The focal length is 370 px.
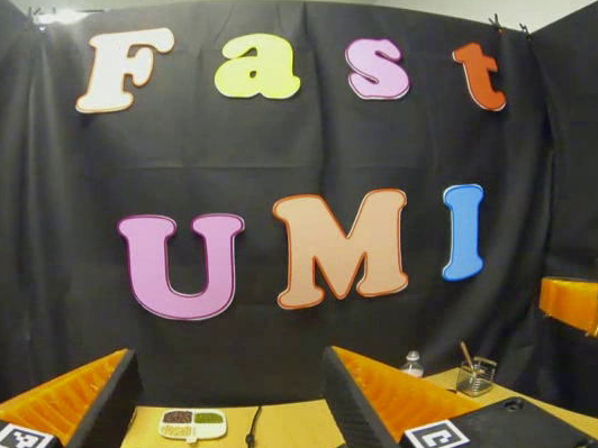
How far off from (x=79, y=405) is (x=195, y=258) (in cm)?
72.1

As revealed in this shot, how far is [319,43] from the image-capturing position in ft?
2.89

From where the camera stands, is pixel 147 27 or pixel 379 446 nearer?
pixel 379 446

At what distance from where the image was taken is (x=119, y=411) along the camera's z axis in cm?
10.6

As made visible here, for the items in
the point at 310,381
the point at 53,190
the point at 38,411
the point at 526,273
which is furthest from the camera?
the point at 526,273

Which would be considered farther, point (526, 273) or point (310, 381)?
point (526, 273)

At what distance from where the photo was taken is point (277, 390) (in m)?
0.84

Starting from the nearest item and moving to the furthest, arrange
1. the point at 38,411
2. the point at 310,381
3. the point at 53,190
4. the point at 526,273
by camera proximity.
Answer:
1. the point at 38,411
2. the point at 53,190
3. the point at 310,381
4. the point at 526,273

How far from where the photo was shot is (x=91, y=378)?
0.11 m

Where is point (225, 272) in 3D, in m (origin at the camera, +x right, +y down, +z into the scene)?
(-0.164, 0.127, 0.798)

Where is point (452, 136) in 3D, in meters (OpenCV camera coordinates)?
(0.436, -0.258, 0.908)

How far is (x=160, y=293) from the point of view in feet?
2.55

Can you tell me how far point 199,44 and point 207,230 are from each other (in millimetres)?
577

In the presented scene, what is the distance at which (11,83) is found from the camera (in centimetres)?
66.2

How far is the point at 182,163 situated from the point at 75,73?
0.46m

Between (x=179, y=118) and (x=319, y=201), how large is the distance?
41.0 centimetres

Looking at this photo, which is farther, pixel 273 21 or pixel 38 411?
pixel 273 21

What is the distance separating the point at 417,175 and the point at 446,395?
2.758 feet

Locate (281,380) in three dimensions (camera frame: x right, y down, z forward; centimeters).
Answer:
(-2.6, 45.5, 84.3)

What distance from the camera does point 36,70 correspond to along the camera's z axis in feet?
2.44

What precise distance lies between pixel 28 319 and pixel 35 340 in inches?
2.64

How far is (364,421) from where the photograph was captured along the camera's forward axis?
96 mm

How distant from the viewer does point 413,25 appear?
93.4 centimetres
